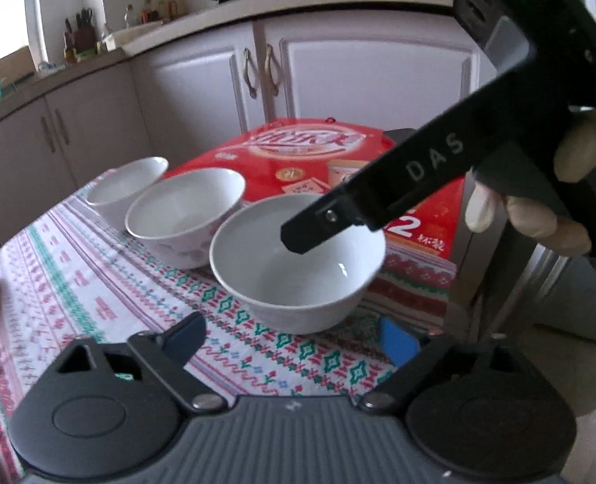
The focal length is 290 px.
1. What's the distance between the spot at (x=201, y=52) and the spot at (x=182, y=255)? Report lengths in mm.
~765 millimetres
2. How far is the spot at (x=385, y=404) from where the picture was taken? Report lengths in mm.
~58 millimetres
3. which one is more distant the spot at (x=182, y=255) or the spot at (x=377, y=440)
the spot at (x=182, y=255)
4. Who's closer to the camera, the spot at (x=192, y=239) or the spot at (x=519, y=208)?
the spot at (x=519, y=208)
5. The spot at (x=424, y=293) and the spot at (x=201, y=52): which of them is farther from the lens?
the spot at (x=201, y=52)
